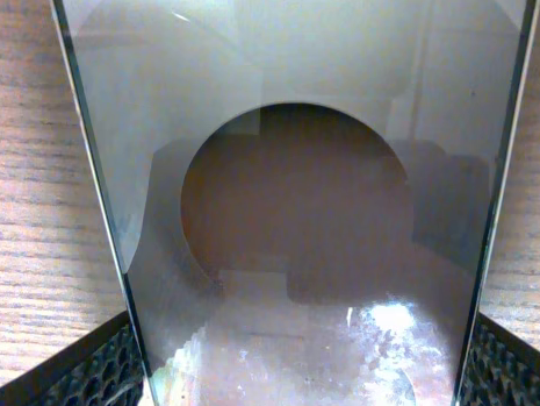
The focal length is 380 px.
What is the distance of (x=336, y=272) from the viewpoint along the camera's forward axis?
0.080 metres

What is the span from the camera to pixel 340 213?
2.97 inches

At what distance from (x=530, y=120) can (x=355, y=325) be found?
57 millimetres

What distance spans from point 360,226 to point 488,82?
0.035m

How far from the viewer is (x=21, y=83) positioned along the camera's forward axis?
81 millimetres

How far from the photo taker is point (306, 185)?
0.074 metres

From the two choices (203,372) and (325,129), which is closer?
(325,129)

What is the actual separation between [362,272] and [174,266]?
0.133 ft

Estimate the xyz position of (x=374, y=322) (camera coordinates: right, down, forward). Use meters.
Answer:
(0.024, 0.027, 0.084)

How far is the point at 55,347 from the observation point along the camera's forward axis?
0.349ft

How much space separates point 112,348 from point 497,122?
0.299ft

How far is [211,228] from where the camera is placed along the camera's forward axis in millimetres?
79

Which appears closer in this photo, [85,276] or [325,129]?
[325,129]

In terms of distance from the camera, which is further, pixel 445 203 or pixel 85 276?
pixel 85 276

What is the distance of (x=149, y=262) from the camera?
8.4cm

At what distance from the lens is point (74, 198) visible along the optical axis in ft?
0.295

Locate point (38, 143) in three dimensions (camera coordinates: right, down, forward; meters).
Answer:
(-0.050, -0.013, 0.086)

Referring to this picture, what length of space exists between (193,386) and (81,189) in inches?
2.15

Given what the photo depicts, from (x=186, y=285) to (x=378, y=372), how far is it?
1.94 inches

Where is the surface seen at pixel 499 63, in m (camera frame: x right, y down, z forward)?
(0.040, -0.024, 0.061)

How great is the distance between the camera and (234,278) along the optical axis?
0.083 meters
